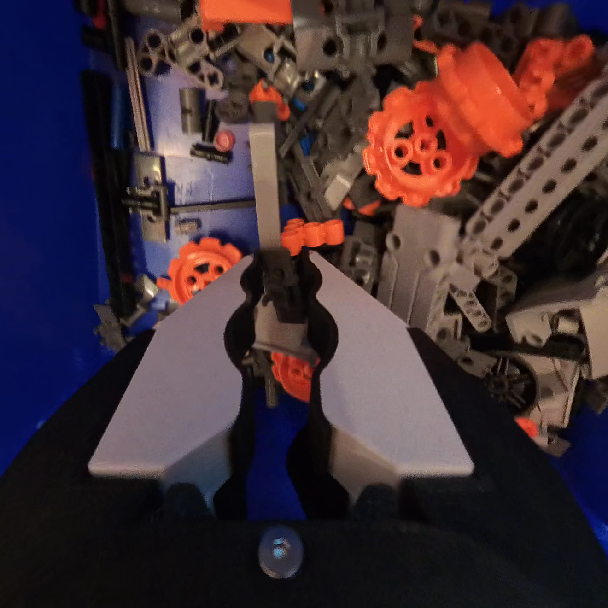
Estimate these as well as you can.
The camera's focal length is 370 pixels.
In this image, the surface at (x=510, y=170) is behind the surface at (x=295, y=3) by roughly 0.023 m.
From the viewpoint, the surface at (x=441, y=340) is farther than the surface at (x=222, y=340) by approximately 0.070 m.
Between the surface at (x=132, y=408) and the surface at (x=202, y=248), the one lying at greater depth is the surface at (x=202, y=248).
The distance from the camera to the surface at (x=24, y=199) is 0.122 m.
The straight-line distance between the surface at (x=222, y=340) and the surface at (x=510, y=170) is 0.117 m.
